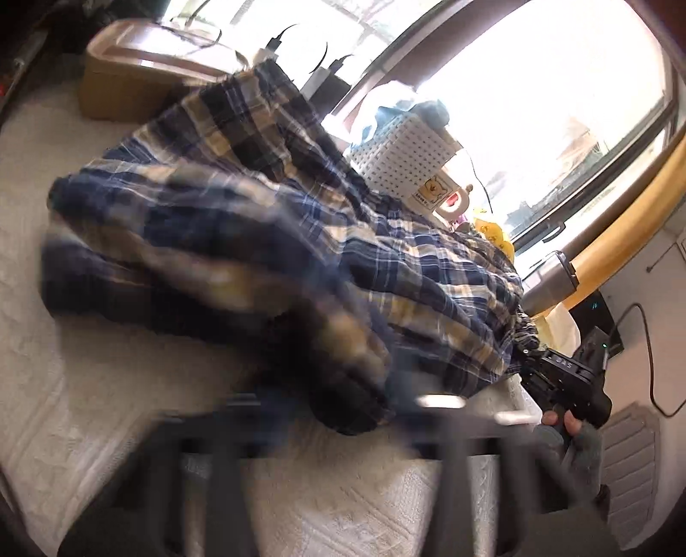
So how far away from us is the point at x=221, y=404 in this picture? Tell me briefly.
That's 9.6 centimetres.
Tell me the distance from the camera to the point at x=156, y=390. Tell me briefly.
It's roughly 8.0 centimetres from the lens.
Which lies at a shorter distance from the camera: the point at x=484, y=152 or the point at x=422, y=232? Tell me briefly.
It's the point at x=422, y=232.
distance camera the point at x=543, y=214
Tell me briefly.
Somewhere near 74.9 centimetres.
